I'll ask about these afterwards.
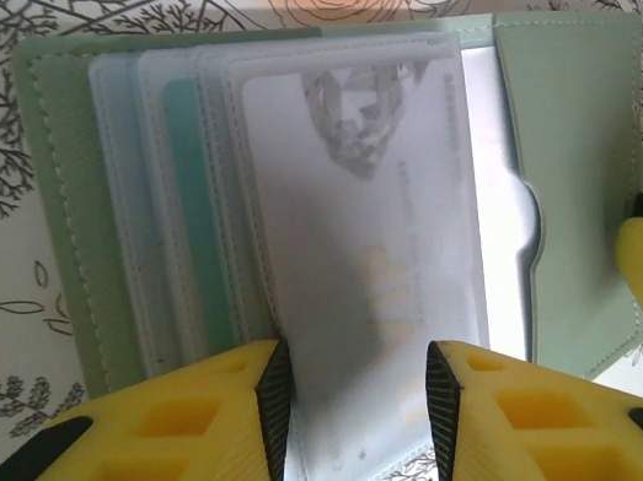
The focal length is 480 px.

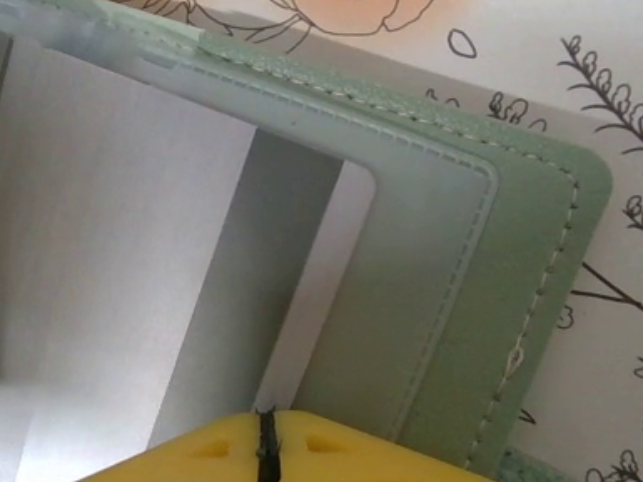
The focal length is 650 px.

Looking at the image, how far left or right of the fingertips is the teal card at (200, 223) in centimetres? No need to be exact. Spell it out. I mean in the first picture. Left: three centimetres.
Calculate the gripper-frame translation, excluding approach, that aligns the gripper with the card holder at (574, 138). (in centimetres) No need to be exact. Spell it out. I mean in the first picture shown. Right: six centimetres and up: three centimetres.
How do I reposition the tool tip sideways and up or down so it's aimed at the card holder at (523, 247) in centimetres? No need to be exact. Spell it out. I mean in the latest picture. Right: three centimetres and up: three centimetres.
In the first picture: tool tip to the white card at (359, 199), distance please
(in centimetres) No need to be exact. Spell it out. Three centimetres.
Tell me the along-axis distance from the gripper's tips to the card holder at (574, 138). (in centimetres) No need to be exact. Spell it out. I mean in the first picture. Six centimetres.
